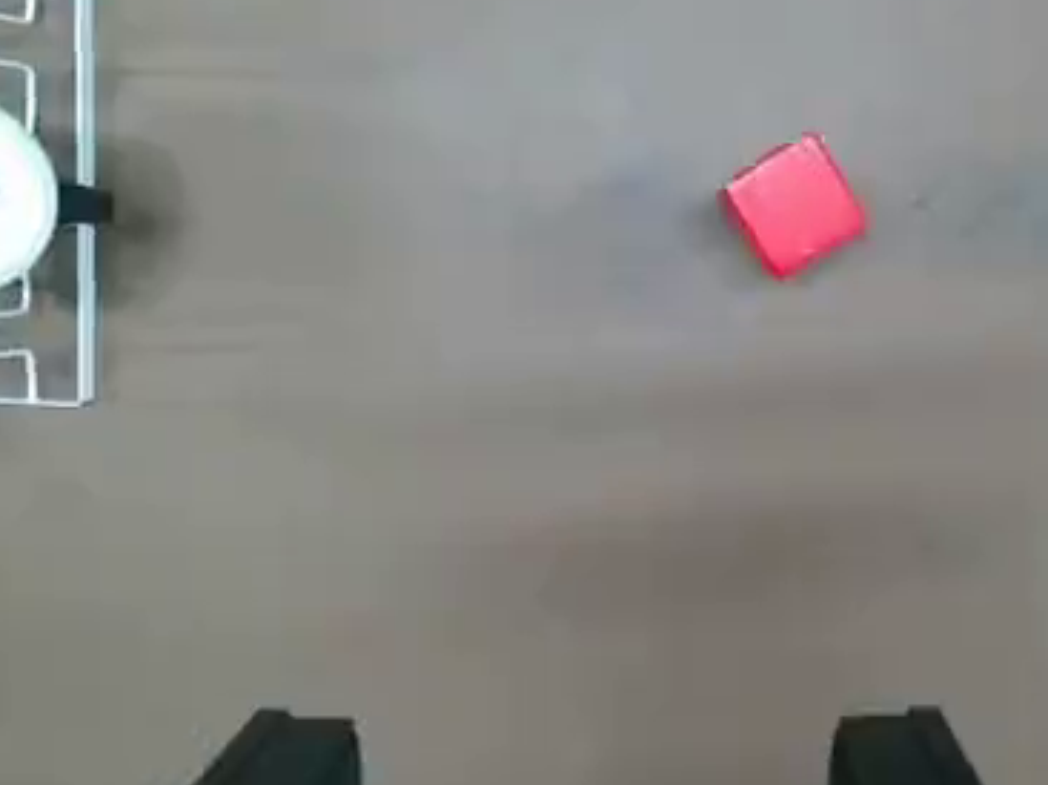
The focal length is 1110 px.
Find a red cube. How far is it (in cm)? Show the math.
Location: (794, 207)
Endpoints: (743, 236), (847, 175)
Span in pixels = √((847 − 743)² + (236 − 175)²) = 121 px
Actual span ≈ 5.3 cm
Depth = focal length × actual span / span in pixels = 1110 × 5.3 / 121 = 48.6 cm
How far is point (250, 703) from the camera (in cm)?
63.3
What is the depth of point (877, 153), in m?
0.589
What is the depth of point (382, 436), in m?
0.611
